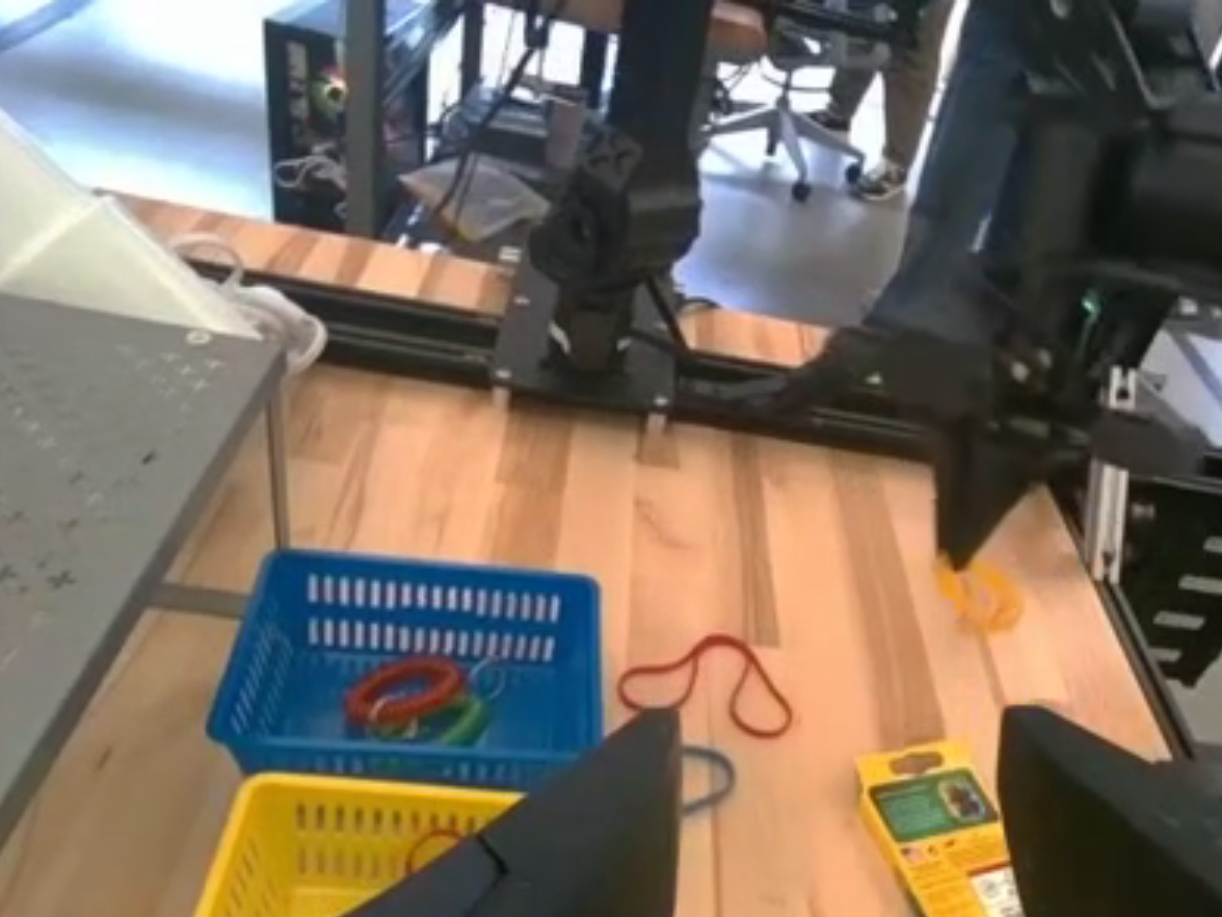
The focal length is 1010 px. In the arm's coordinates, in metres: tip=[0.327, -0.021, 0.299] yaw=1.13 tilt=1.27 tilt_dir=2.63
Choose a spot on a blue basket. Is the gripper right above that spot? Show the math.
Blue basket: at (350, 609)
Spot straight below the gripper: below the image
Gap right in the image ≈ -0.155 m
Gap up in the image ≈ 0.295 m
Image right, in the arm's axes = (cos(yaw), sin(yaw)) = (cos(1.13), sin(1.13)) = (0.427, 0.904)
Image up, in the arm's axes = (-sin(yaw), cos(yaw)) = (-0.904, 0.427)
Move = gap right × image right + gap up × image up = -0.155 × (0.427, 0.904) + 0.295 × (-0.904, 0.427) = (-0.333, -0.014) m
New position = tip + move = (0.327, -0.021) + (-0.333, -0.014) = (-0.006, -0.035) m
Length of the move = √((-0.333)² + (-0.014)²) = 0.333 m
Lined up (within 0.02 m)? 0.333 ≥ 0.02, so no
